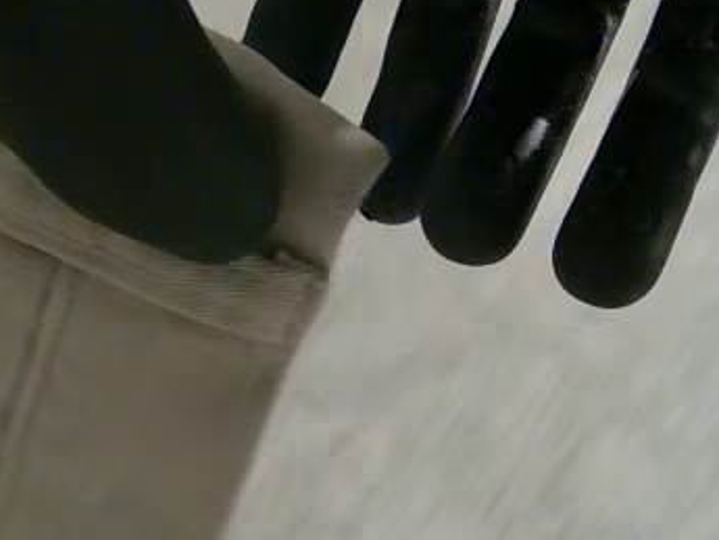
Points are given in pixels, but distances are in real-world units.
For the log: distance between point (605, 526) and point (597, 499)? Reply in plain English.
Answer:
The distance of point (605, 526) from point (597, 499) is about 19 millimeters.
depth of point (647, 342)
Reply in plain English.
Answer:
Relative to the camera, point (647, 342) sits at a depth of 585 millimeters.
In three-dimensional space, how far apart are point (576, 326) and point (367, 374)? Reply in plain English.
Answer:
Taking depth into account, point (576, 326) and point (367, 374) are 153 millimeters apart.
Let me know the depth of point (367, 374). Reply in plain English.
Answer:
From where the picture was taken, point (367, 374) is about 584 millimeters away.
how far away is point (576, 326) from the camera in this shot
Reply in plain English.
Answer:
The camera is separated from point (576, 326) by 589 millimeters.
Give me the range from the camera to point (597, 499). Reply in plain English.
Answer:
The z-distance from the camera to point (597, 499) is 566 millimeters.
Along the viewing direction, how far away is point (394, 520)? Reply in plain English.
Answer:
Seen from the camera, point (394, 520) lies at a depth of 555 millimeters.
